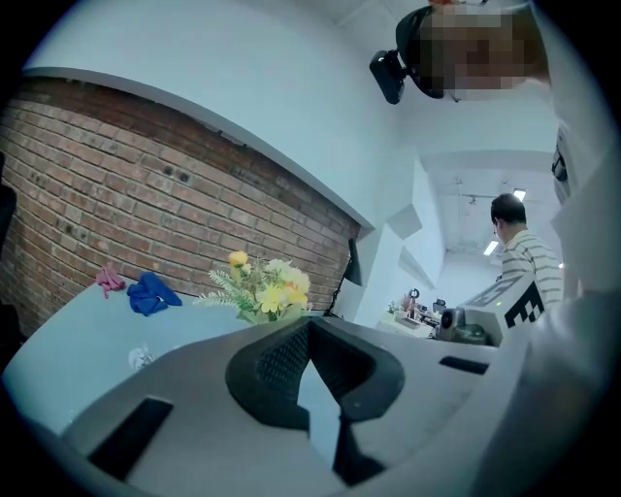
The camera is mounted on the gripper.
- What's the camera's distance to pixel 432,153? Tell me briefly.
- The range from the camera to pixel 432,153 is 85.7 centimetres.
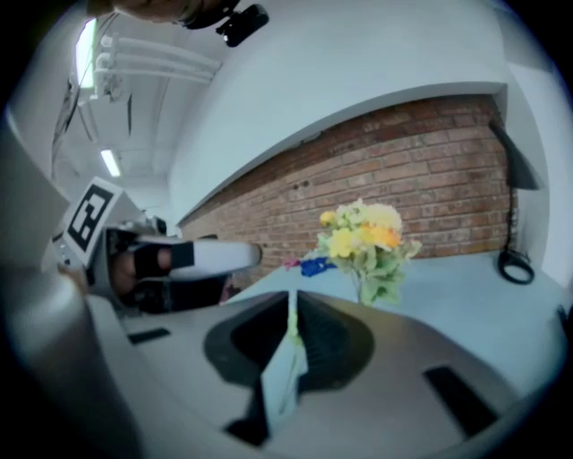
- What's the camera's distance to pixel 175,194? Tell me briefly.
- The range from the camera to pixel 175,194 is 256.5 centimetres.
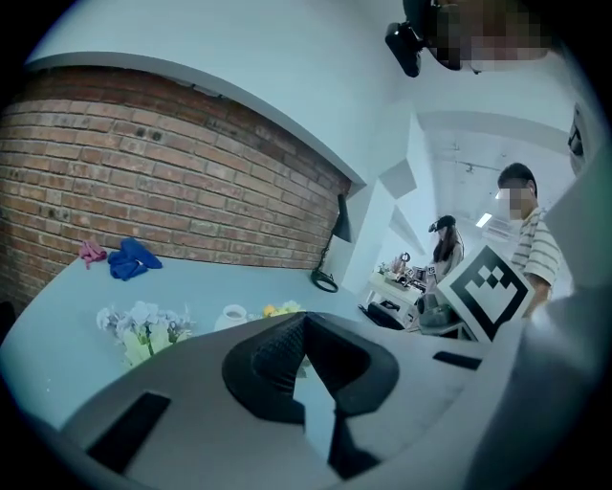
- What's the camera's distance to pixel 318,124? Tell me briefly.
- The range from the camera to pixel 318,124 is 53.7 centimetres.
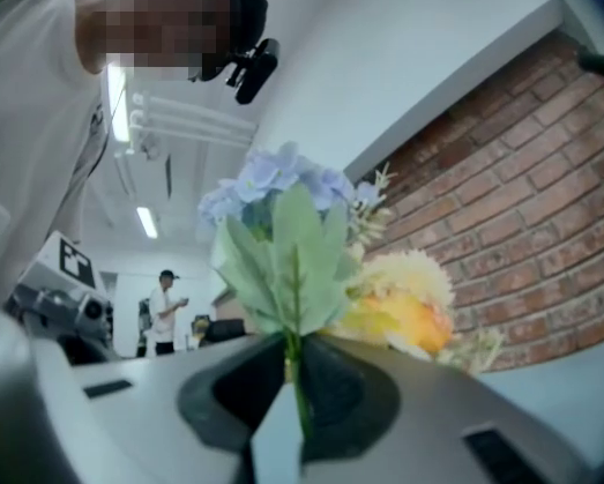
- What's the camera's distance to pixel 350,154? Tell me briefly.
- The range from the camera to pixel 350,154 is 52.9 centimetres.
